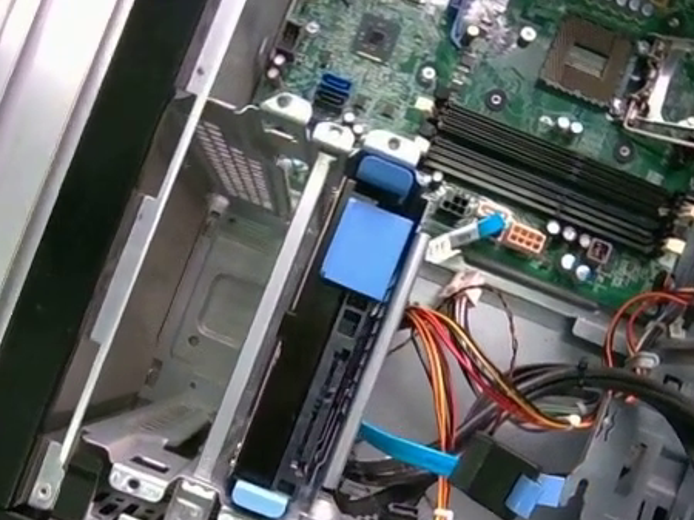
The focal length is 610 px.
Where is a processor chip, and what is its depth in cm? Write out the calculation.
Position in the image: (586, 62)
Opposite edges: (550, 46), (623, 75)
Size in pixels = √((623 - 550)² + (75 - 46)²) = 79 px
Physical size ≈ 4.2 cm
Depth = focal length × physical size / size in pixels = 610 × 4.2 / 79 = 32.4 cm
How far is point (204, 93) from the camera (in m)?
0.17
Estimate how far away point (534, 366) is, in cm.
29.8
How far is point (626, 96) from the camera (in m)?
0.32
